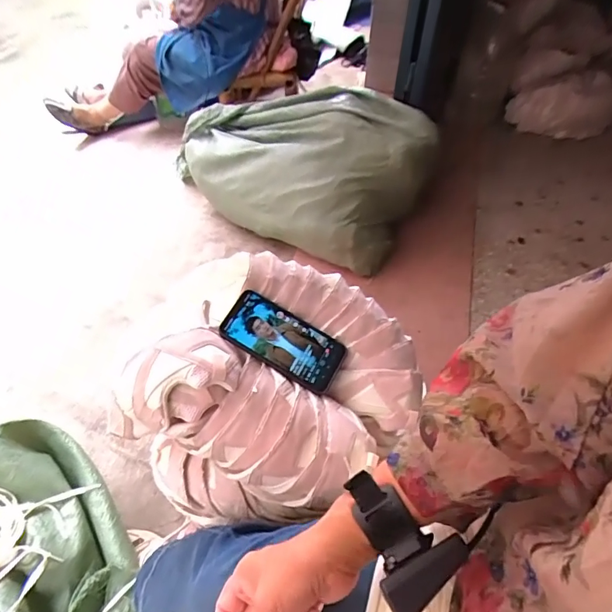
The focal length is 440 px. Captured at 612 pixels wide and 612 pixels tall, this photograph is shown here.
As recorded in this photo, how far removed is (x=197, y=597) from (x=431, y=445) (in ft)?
0.870

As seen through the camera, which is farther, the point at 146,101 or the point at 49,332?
the point at 146,101

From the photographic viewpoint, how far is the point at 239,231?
4.601 feet

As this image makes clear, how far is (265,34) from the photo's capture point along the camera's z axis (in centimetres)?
148.3

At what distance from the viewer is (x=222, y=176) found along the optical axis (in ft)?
4.125

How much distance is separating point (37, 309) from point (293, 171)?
830mm

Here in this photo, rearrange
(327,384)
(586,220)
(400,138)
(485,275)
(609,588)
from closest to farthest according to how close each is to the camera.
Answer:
(609,588) < (327,384) < (400,138) < (485,275) < (586,220)

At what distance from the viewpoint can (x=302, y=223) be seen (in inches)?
45.97

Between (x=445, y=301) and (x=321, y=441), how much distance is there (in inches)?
35.55

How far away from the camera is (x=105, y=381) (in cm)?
105.1

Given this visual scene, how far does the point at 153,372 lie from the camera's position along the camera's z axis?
52.0cm

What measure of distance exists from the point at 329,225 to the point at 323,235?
0.098 feet

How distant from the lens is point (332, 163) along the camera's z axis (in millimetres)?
1102

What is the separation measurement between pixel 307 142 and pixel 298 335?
74.4cm

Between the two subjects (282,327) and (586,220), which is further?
(586,220)

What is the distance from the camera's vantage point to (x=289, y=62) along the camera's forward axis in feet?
5.048

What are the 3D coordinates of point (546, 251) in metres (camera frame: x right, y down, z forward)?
(0.723, -0.162, 1.320)

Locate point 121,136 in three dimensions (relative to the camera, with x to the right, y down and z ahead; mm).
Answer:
(-806, -737, 1917)

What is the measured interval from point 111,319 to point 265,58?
3.404 ft

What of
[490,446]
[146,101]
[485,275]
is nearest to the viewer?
[490,446]

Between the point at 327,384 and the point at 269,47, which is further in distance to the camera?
the point at 269,47

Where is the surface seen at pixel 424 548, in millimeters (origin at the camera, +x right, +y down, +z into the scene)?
(86, 177, 321)

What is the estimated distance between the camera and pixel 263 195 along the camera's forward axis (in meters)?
1.206
